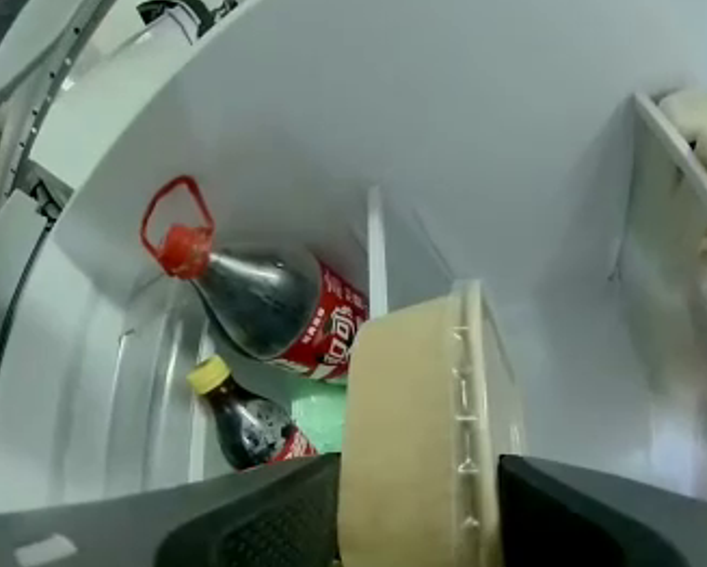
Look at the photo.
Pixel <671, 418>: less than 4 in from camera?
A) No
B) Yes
A) No
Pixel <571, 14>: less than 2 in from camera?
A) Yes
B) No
B) No
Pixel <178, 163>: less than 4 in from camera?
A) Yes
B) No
B) No
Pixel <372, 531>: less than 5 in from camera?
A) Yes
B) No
A) Yes
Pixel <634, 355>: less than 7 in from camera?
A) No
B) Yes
A) No
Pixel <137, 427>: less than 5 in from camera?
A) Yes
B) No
B) No
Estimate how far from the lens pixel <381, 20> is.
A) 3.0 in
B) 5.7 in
B) 5.7 in
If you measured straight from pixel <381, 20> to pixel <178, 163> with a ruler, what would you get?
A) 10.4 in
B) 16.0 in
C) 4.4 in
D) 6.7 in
D) 6.7 in
